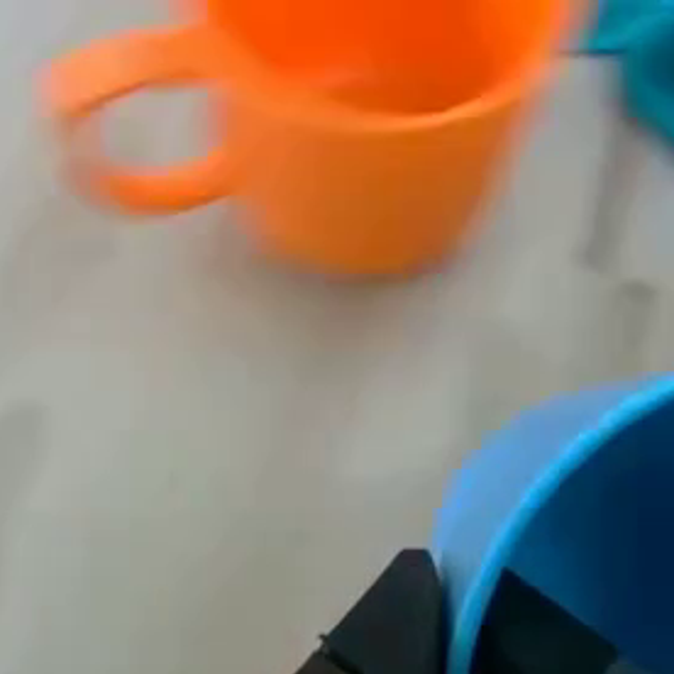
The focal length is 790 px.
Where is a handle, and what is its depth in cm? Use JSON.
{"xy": [128, 62], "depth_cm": 16.6}
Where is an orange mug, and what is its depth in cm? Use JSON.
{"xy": [372, 89], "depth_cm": 22.9}
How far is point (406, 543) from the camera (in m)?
0.23
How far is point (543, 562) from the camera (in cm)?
14.0
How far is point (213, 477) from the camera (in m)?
0.23
